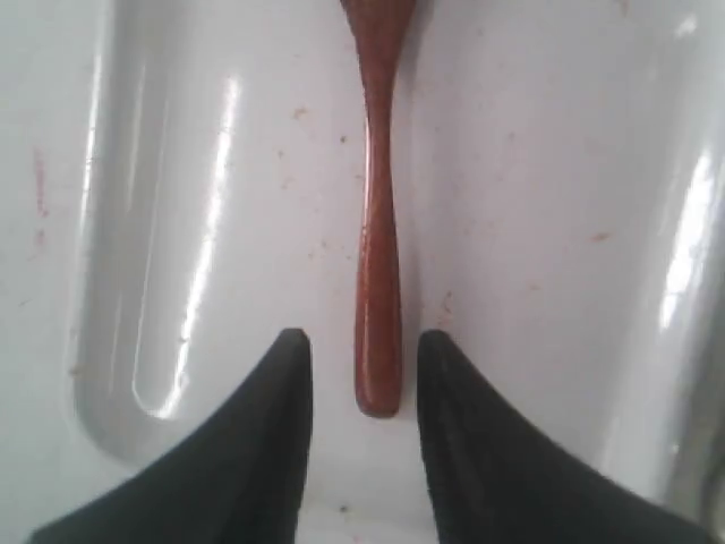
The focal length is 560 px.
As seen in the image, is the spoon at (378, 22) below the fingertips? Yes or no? No.
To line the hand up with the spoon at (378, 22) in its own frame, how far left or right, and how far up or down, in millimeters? Go 6 mm to the right and 76 mm up.
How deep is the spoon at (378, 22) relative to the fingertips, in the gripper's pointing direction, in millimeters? The spoon at (378, 22) is 66 mm ahead.
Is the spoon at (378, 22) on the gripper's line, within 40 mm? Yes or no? No.
